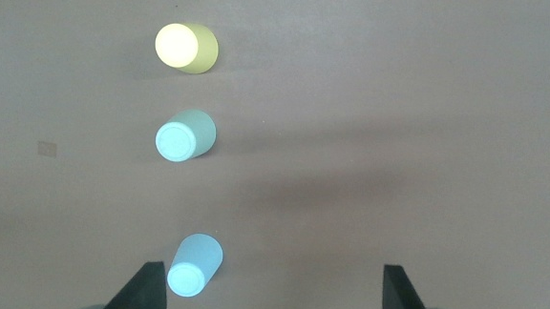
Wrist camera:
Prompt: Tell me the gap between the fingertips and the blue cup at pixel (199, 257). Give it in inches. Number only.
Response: 17.5

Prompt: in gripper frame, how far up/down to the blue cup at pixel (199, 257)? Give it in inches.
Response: 6.6 down

